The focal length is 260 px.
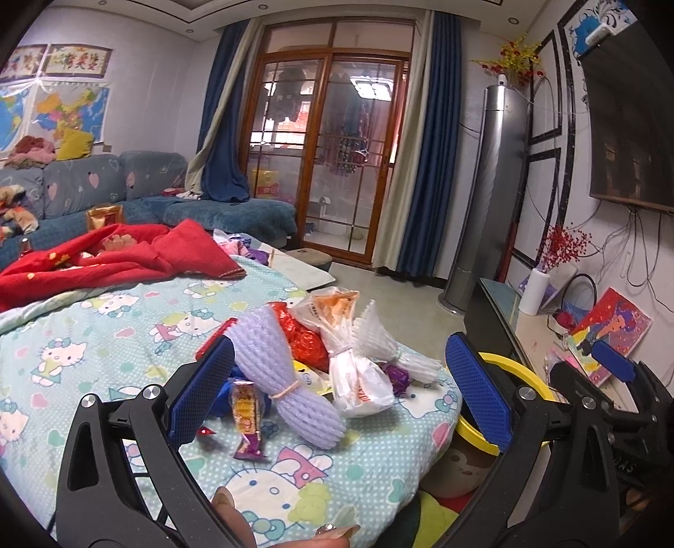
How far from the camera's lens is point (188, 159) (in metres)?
2.614

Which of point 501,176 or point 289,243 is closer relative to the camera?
point 501,176

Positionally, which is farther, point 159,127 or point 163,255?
point 159,127

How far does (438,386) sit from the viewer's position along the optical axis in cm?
31.2

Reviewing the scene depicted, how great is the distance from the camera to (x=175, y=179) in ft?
7.987

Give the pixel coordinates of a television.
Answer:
(632,126)

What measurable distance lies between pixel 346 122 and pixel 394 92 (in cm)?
57.6

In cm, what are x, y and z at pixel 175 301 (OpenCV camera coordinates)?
(-29.8, 6.1, 41.0)

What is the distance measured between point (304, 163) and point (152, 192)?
5.510 feet

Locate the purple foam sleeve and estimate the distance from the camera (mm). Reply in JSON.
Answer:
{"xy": [291, 379], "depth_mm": 213}

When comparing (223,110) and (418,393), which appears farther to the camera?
(223,110)

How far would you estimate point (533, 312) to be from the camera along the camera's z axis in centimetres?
89.0

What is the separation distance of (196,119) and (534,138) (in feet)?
11.523

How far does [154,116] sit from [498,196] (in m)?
3.664

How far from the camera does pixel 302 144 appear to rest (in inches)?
95.93

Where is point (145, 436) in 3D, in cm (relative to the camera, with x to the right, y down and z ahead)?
(-5.2, 4.5, 4.4)

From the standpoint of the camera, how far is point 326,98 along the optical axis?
2.236 meters

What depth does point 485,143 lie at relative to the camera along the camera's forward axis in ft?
4.915

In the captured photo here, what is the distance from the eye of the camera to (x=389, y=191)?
2.038 meters
